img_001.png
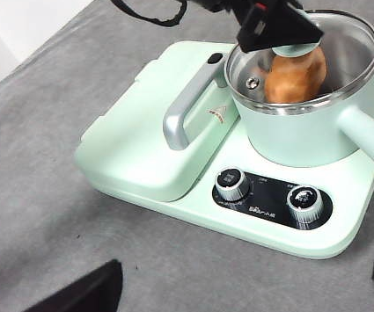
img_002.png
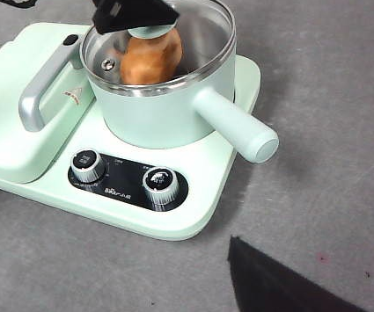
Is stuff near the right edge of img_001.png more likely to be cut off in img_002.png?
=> no
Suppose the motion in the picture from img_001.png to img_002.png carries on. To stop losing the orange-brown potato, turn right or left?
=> left
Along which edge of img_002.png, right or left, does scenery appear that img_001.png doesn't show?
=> right
